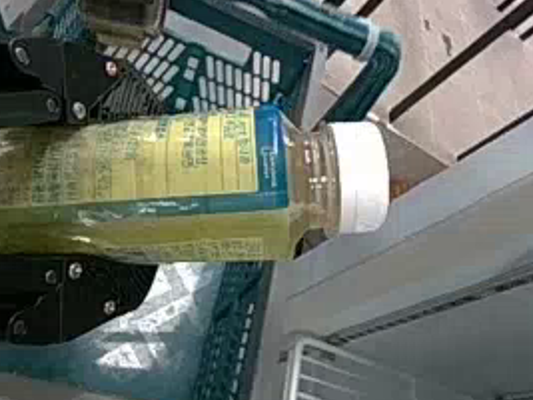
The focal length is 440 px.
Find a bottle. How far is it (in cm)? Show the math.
Pixel: (190, 187)
Endpoints: (161, 116), (166, 260)
Size in pixels = √((166 − 161)² + (260 − 116)²) = 144 px
Physical size ≈ 4.8 cm
Distance from the camera = focal length × physical size ÷ size in pixels = 440 × 4.8 ÷ 144 = 14.7 cm
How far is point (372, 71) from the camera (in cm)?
21.0
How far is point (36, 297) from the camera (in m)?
0.120
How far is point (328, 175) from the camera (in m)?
0.149
